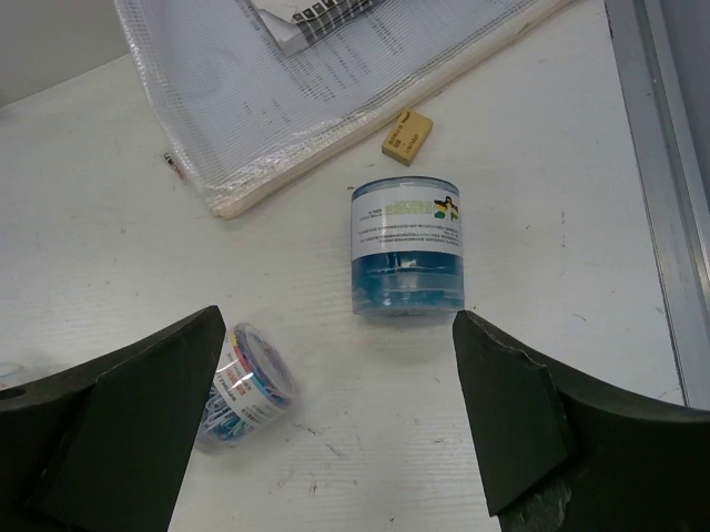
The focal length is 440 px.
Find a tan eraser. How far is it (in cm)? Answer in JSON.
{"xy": [407, 135], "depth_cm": 29.0}
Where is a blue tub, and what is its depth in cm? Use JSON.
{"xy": [405, 246], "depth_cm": 22.6}
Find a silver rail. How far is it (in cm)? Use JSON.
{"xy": [656, 167], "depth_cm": 28.6}
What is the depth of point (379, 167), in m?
0.300
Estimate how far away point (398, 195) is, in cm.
23.1
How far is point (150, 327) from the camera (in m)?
0.295
